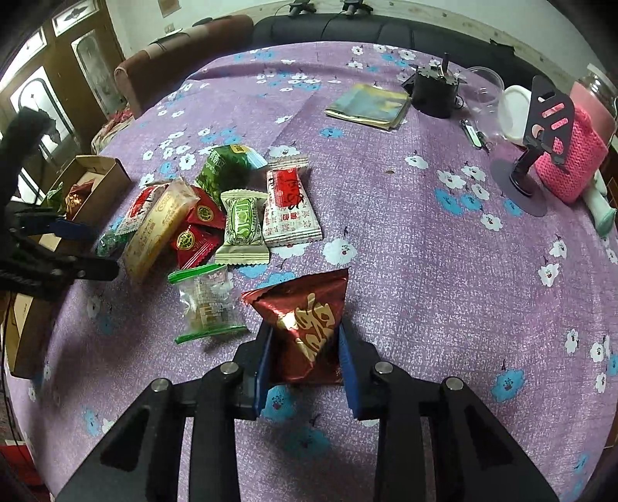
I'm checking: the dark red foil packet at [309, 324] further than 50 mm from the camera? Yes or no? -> Yes.
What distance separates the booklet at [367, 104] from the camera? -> About 231 mm.
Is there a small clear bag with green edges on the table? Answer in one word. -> Yes
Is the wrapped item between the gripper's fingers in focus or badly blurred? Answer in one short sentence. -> It is reasonably in focus.
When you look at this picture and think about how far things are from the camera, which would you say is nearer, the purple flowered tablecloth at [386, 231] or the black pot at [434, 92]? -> The purple flowered tablecloth.
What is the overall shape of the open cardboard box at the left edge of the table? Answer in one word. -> Rectangular
